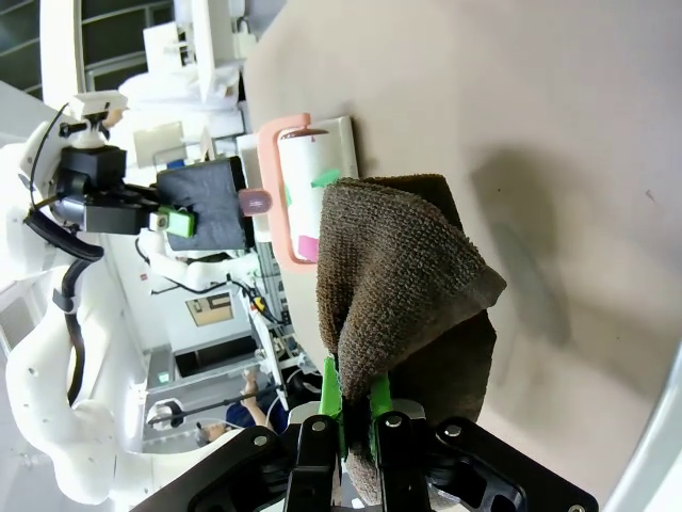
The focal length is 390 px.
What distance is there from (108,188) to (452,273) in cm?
37.3

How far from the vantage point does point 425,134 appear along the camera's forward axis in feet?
0.774

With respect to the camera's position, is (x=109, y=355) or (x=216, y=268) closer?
(x=216, y=268)

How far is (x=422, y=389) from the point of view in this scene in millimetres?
152

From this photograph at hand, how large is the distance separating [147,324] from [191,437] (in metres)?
2.184

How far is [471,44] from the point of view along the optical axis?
17.3 cm

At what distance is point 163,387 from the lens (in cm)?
503.6

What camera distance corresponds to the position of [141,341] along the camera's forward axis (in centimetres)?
541.5

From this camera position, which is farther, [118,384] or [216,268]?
[118,384]

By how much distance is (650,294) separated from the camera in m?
0.118

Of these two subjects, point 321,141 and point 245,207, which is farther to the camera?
point 245,207

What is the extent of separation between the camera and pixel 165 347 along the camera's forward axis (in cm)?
558.6

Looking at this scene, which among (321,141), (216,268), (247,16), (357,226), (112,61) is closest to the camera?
(357,226)

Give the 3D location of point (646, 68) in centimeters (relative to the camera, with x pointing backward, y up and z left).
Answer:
(-9.4, 6.9, -10.8)

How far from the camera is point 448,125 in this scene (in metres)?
0.213

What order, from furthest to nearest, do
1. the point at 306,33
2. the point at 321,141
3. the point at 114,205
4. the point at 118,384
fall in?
the point at 118,384 > the point at 306,33 > the point at 114,205 > the point at 321,141

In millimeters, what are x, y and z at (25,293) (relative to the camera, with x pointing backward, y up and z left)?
(-2306, -234, 2457)

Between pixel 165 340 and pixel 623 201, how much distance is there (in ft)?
20.435

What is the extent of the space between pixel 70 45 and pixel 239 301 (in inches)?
184.87

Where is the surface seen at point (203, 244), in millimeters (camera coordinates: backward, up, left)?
(-354, 18, 131)

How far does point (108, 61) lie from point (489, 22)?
635.0 centimetres

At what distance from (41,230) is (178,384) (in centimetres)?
549.0

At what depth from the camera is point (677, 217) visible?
0.328 feet
